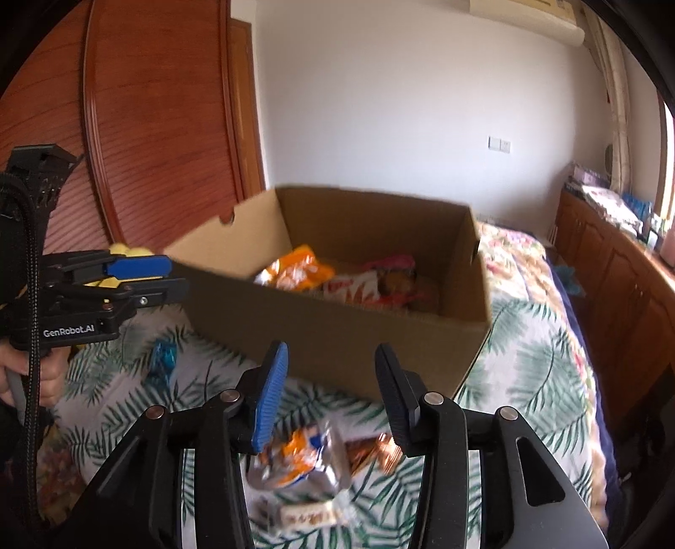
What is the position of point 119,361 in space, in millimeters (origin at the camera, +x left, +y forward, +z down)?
(286, 254, 111)

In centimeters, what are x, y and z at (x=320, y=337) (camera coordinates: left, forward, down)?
(0.7, 18.6, 4.2)

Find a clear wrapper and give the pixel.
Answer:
(307,515)

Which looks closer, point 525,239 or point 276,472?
point 276,472

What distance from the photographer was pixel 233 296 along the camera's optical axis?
7.95 inches

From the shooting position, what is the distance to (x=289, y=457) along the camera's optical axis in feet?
0.544

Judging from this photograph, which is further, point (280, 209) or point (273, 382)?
point (280, 209)

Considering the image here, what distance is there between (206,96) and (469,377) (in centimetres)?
128.2

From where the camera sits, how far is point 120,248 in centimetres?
58.5

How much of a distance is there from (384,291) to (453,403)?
0.855ft

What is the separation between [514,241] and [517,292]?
399 mm

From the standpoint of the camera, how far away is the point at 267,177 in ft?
7.265

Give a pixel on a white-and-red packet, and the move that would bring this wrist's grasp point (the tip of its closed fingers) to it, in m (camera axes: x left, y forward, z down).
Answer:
(352, 287), offset (-0.028, 0.208, -0.026)

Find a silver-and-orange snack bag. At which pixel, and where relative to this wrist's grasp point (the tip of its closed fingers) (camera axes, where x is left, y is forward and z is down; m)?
(295, 464), offset (0.028, 0.034, 0.106)

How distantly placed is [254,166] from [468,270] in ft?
7.132

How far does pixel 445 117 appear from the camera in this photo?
4.683ft

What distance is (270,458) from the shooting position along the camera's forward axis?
17.0 cm

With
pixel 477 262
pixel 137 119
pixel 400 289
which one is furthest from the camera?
pixel 137 119

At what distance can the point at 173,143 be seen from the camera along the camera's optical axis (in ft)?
2.528

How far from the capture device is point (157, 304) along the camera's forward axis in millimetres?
144

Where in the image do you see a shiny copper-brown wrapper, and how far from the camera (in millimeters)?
[371, 454], 161 millimeters
